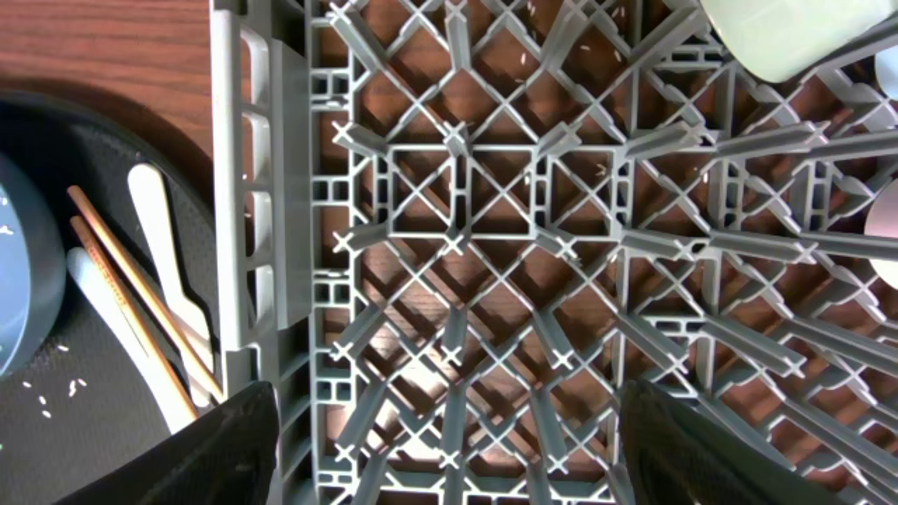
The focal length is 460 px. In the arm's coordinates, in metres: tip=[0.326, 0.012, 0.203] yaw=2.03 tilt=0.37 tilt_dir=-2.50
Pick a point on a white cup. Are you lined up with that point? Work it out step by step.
White cup: at (780, 34)
Where the gripper would land: (467, 282)
Error right in the picture ~ 0.127 m
Error up in the picture ~ 0.117 m
Picture right, in the arm's axes = (cos(yaw), sin(yaw)) = (cos(2.03), sin(2.03)) = (-0.443, 0.896)
Picture up, in the arm's axes = (-sin(yaw), cos(yaw)) = (-0.896, -0.443)
Move = error right * picture right + error up * picture up = 0.127 * (-0.443, 0.896) + 0.117 * (-0.896, -0.443) = (-0.161, 0.062) m
New position = tip + move = (0.326, 0.012) + (-0.161, 0.062) = (0.165, 0.074) m
Length of the move = sqrt((-0.161)**2 + 0.062**2) = 0.173 m
Lined up (within 0.02 m)? 0.173 >= 0.02, so no
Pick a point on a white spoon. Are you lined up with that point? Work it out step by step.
White spoon: at (145, 177)
Where the gripper would land: (467, 282)
Error right in the picture ~ -0.216 m
Error up in the picture ~ 0.068 m
Picture right, in the arm's axes = (cos(yaw), sin(yaw)) = (cos(2.03), sin(2.03)) = (-0.443, 0.896)
Picture up, in the arm's axes = (-sin(yaw), cos(yaw)) = (-0.896, -0.443)
Move = error right * picture right + error up * picture up = -0.216 * (-0.443, 0.896) + 0.068 * (-0.896, -0.443) = (0.035, -0.224) m
New position = tip + move = (0.326, 0.012) + (0.035, -0.224) = (0.361, -0.212) m
Length of the move = sqrt(0.035**2 + (-0.224)**2) = 0.227 m
Lined up (within 0.02 m)? 0.227 >= 0.02, so no
